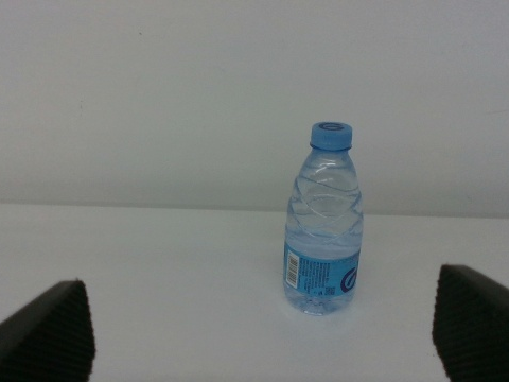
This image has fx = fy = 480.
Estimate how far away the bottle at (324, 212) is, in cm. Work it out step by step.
Actual size ≈ 16.1 cm
Edges: (319, 315), (330, 122)
Size in pixels = sqrt((330 - 319)^2 + (315 - 122)^2) = 193 px
Distance from the camera = focal length * actual size / size in pixels = 480 * 16.1 / 193 = 40.0 cm
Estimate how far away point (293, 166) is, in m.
0.644
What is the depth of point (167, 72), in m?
0.598
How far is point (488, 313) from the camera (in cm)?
9.4
